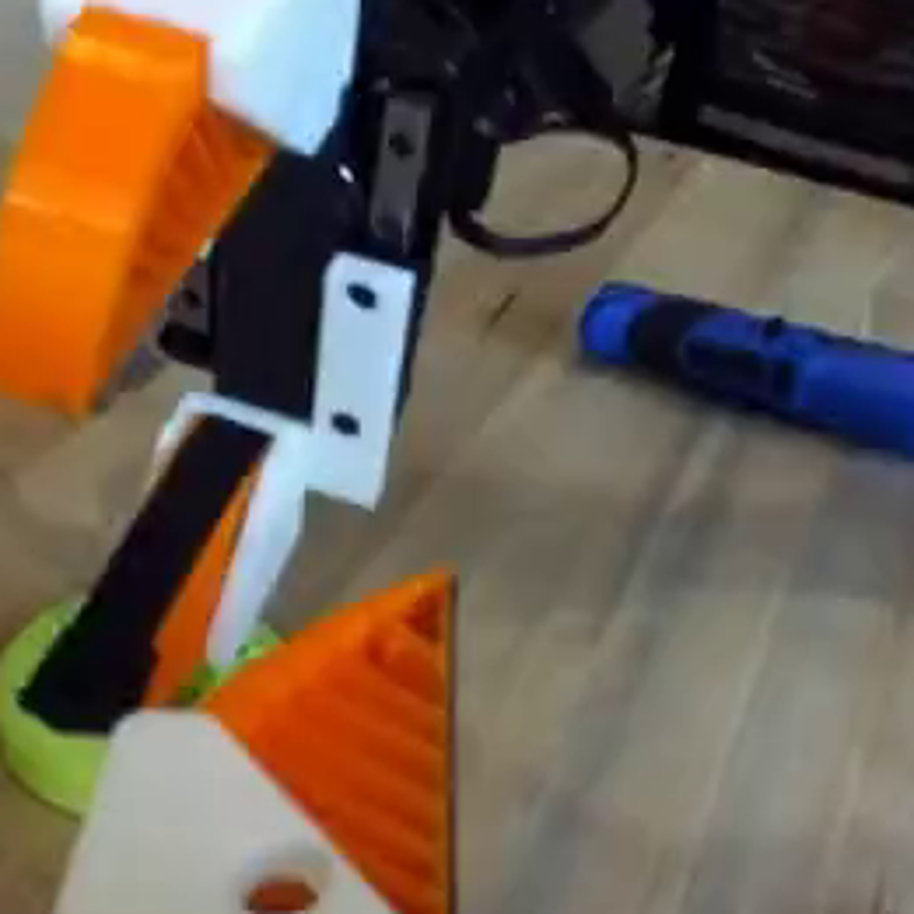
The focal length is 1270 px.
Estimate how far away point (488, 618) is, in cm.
46.4
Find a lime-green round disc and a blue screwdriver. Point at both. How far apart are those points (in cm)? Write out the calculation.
Lime-green round disc: pixel (50, 758), depth: about 35.8 cm
Blue screwdriver: pixel (908, 404), depth: about 58.0 cm
Gap across the image: about 34.8 cm
Depth gap = 58.0 - 35.8 = 22.2 cm
Total distance = sqrt(gap across the image^2 + depth gap^2) = sqrt(34.8^2 + 22.2^2) = 41.3 cm
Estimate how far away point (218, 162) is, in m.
0.206
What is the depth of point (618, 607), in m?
0.482
